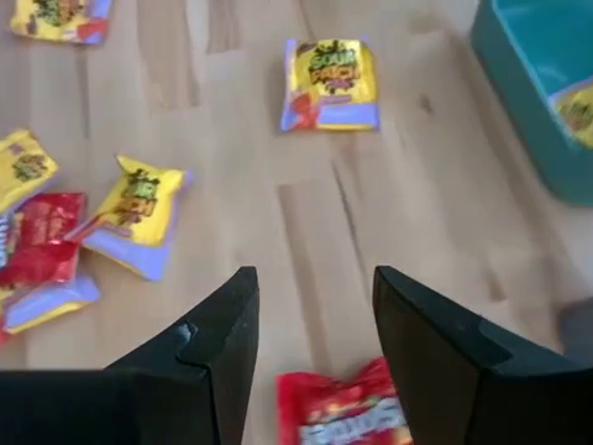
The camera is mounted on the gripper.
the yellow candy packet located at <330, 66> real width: 2.6 inches
